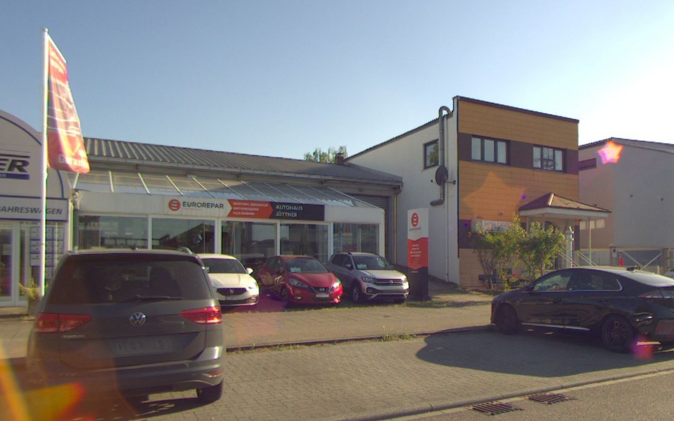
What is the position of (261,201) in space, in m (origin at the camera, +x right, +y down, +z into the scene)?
(-2.68, -0.29, 19.41)

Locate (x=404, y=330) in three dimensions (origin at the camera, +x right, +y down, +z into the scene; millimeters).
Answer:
(1428, 2421, 10789)

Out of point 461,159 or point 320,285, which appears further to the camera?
point 461,159

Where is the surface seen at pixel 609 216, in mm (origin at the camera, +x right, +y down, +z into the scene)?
(18216, 330, 33057)

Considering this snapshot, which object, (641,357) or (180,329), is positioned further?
(641,357)

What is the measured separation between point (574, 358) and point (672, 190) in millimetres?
35327

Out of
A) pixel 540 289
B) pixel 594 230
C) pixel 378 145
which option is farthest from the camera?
pixel 594 230

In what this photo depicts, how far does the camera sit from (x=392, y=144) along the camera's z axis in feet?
97.3

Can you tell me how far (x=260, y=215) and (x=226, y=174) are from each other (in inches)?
280

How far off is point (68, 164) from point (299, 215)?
8.29 m

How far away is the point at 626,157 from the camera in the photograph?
34.1 m

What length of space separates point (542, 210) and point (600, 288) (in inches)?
645

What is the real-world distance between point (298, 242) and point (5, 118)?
15.9m

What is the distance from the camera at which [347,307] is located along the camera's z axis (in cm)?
1520

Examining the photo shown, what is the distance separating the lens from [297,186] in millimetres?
27190

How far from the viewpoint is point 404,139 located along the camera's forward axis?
2843 centimetres

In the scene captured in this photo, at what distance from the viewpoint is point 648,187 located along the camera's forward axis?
115 feet

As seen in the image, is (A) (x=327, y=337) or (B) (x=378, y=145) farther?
(B) (x=378, y=145)

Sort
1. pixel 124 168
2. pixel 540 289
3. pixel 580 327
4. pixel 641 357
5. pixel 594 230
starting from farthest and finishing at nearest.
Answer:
pixel 594 230 > pixel 124 168 > pixel 540 289 > pixel 580 327 > pixel 641 357

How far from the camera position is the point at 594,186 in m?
34.3

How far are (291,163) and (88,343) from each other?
25737 millimetres

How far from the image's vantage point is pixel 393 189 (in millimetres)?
29374

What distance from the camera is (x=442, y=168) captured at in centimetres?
2455
